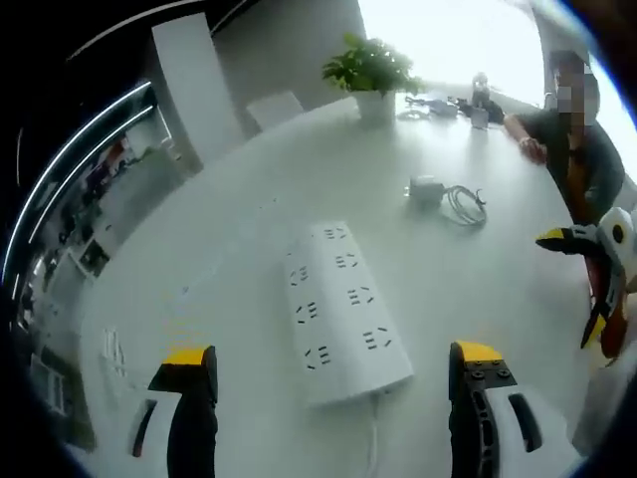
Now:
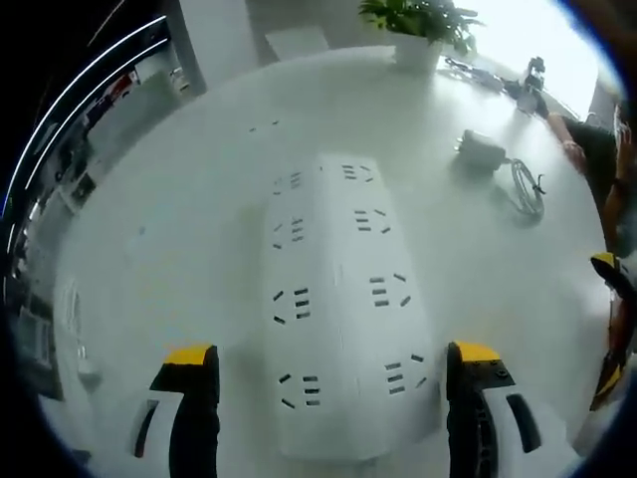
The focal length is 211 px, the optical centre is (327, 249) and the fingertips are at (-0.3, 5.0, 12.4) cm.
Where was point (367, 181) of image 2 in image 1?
[342, 238]
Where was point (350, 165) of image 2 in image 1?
[330, 229]
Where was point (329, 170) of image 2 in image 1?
[317, 235]
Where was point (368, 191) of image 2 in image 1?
[343, 246]
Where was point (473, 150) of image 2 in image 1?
[418, 193]
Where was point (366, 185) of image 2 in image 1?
[341, 241]
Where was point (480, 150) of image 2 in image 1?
[423, 191]
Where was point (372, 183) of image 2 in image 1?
[345, 239]
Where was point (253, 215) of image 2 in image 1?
[272, 276]
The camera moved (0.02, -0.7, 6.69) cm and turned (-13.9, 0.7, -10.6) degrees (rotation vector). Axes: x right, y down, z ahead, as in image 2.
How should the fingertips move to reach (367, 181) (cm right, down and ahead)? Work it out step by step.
Same point in image 1: (342, 238)
Lens distortion: too large to triangulate
Depth ≈ 13.8 cm
Right of the camera ≈ 2.8 cm
Down from the camera ≈ -4.7 cm
Offset = (right, down, depth) − fingertips = (2.8, -4.7, 13.8) − (-0.3, 5.0, 12.4) = (3.1, -9.7, 1.4) cm
Would closing now pinch that exact spot? no
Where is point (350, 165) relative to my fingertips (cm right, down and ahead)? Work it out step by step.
Same point in image 1: (330, 229)
Lens distortion: too large to triangulate
Depth ≈ 14.1 cm
Right of the camera ≈ 1.7 cm
Down from the camera ≈ -5.9 cm
Offset = (right, down, depth) − fingertips = (1.7, -5.9, 14.1) − (-0.3, 5.0, 12.4) = (2.0, -10.9, 1.7) cm
Would closing now pinch that exact spot? no
